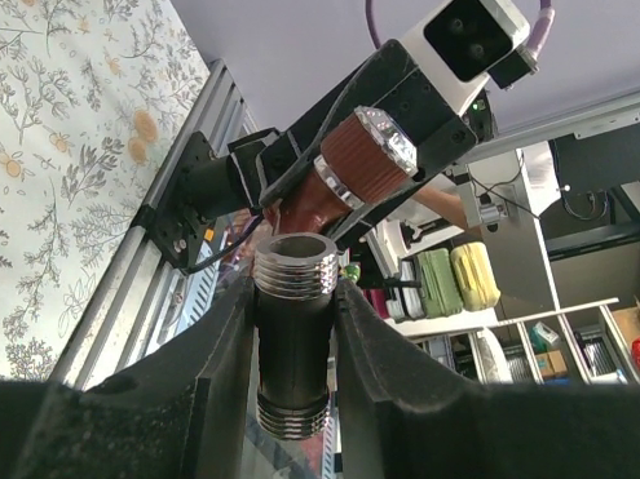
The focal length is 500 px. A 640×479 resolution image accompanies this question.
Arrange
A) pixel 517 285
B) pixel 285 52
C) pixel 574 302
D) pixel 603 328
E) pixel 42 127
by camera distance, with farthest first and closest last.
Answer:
pixel 574 302, pixel 603 328, pixel 517 285, pixel 285 52, pixel 42 127

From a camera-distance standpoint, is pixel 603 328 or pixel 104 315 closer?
pixel 104 315

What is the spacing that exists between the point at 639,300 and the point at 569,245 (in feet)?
2.515

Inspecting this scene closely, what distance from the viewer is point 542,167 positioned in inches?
39.29

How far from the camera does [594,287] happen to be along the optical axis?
490.9cm

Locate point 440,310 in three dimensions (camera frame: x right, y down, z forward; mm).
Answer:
(839, 495, 3573)

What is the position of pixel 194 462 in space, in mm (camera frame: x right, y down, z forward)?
(-16, 28, 64)

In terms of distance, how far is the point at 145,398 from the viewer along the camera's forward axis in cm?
6.4

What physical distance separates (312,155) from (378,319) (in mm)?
133

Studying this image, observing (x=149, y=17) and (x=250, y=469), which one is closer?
(x=250, y=469)

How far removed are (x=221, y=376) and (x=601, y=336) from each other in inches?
190.20

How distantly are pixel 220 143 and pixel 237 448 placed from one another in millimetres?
627

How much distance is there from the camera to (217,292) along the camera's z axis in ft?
1.889

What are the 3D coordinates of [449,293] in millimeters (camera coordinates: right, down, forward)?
(890, 372, 3520)

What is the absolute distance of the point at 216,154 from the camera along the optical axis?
675 millimetres

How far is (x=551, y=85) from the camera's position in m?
0.802

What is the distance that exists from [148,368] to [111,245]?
1.240ft

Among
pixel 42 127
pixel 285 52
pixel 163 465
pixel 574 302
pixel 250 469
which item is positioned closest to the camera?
pixel 163 465

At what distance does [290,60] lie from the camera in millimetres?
787

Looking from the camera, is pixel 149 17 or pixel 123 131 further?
pixel 149 17

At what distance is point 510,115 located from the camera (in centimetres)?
84.0

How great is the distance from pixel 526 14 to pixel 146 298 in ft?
2.168

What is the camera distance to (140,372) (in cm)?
7.8
